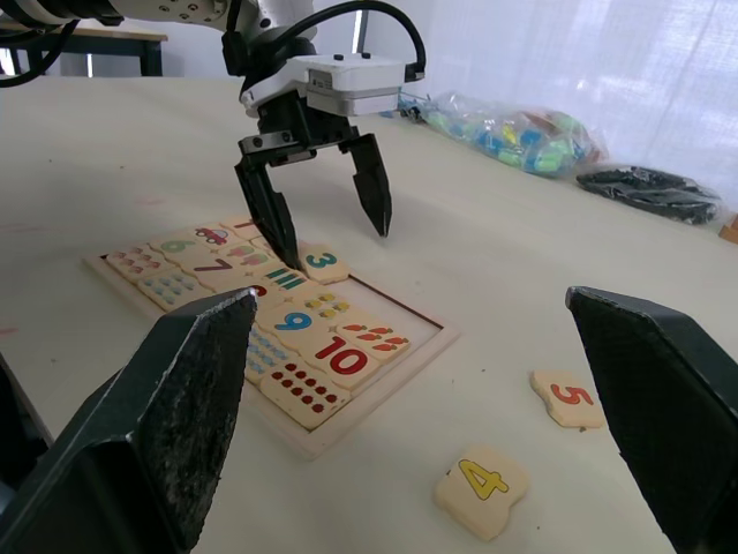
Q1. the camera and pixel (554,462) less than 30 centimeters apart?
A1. Yes.

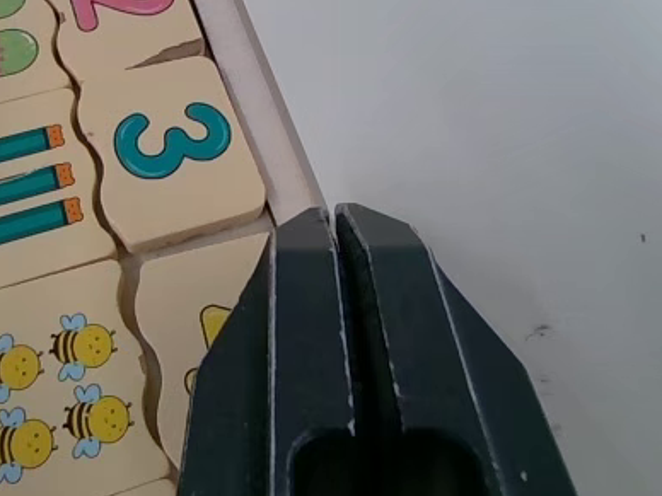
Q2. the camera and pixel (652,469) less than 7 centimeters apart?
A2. No.

